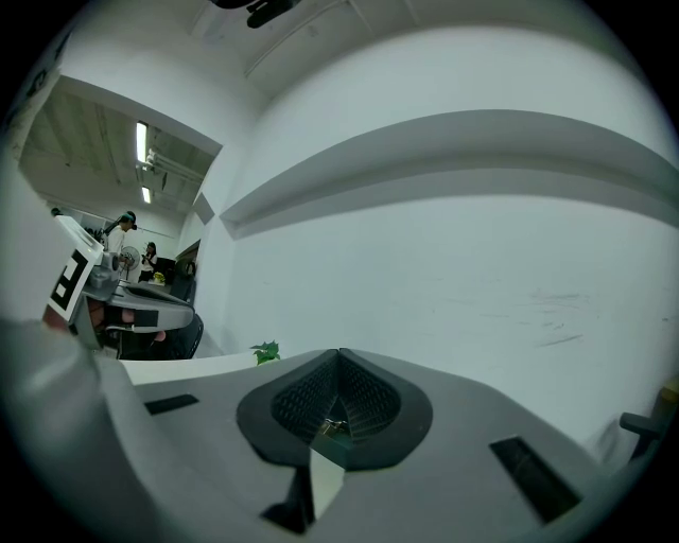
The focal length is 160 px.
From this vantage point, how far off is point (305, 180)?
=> around 63.2 centimetres
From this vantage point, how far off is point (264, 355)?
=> around 42.7 centimetres
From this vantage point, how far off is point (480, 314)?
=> around 30.0 centimetres
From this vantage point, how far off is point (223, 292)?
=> around 107.2 centimetres
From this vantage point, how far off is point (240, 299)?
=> around 90.1 centimetres
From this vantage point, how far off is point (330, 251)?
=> around 57.7 centimetres
